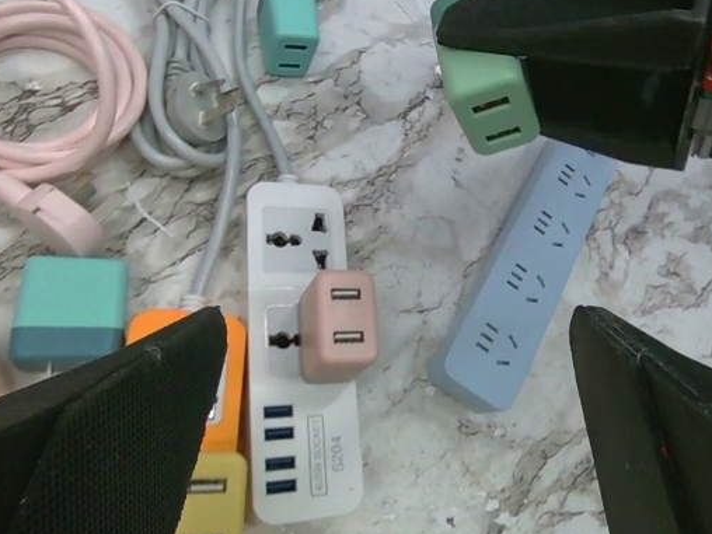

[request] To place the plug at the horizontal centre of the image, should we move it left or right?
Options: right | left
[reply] left
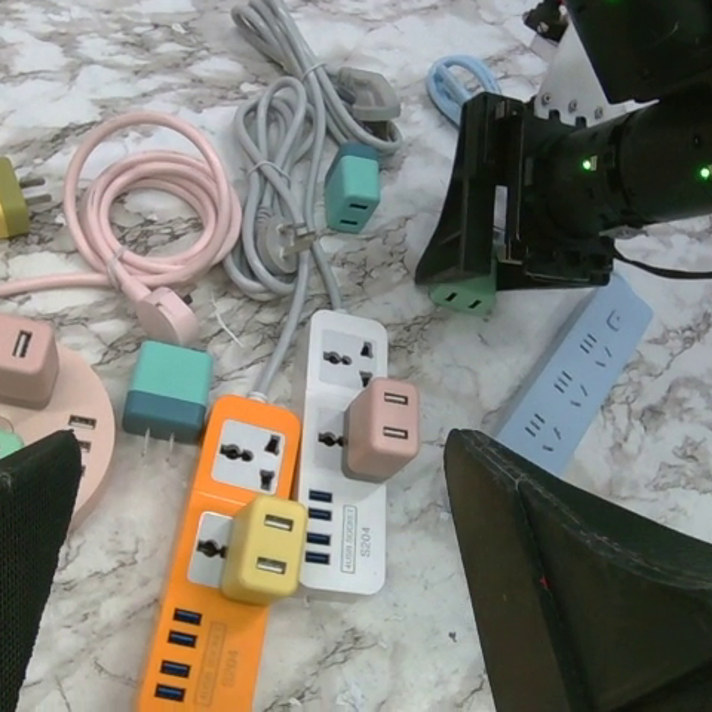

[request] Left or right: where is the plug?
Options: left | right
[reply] left
